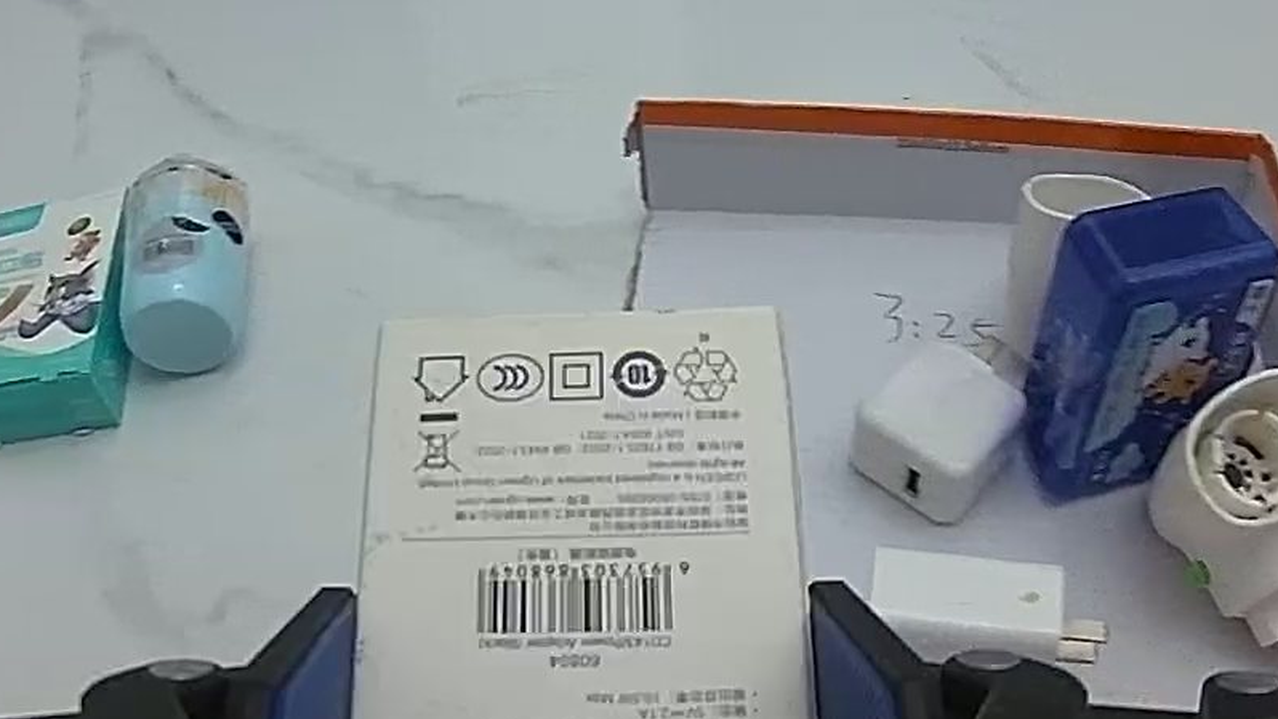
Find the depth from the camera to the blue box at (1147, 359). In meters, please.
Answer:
About 0.293 meters from the camera.
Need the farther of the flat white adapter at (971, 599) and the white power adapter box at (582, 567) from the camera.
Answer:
The more distant is the flat white adapter.
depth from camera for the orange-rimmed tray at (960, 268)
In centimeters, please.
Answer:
Somewhere near 40.4 centimeters.
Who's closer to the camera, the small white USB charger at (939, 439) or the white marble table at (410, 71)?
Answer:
That would be the small white USB charger.
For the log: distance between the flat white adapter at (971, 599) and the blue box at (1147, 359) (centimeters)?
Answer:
About 8.2 centimeters apart.
